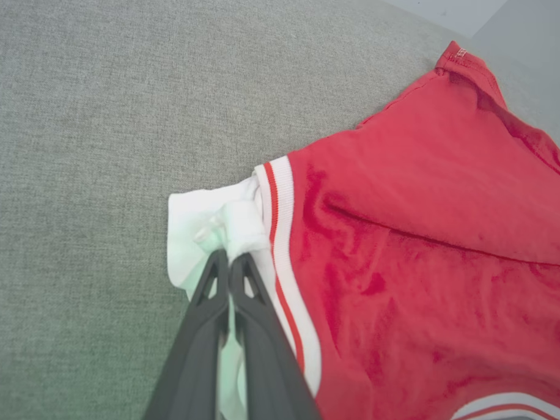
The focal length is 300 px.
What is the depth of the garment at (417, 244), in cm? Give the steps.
Real size ≈ 20.0 cm
Endpoints: (345, 130), (527, 416)
Size in the image = √((527 − 345)² + (416 − 130)²) = 339 px
Distance from the camera = focal length × real size ÷ size in the image = 300 × 20.0 ÷ 339 = 17.7 cm
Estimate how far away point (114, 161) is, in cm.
14.9
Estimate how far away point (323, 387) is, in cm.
12.9
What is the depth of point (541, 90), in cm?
33.5
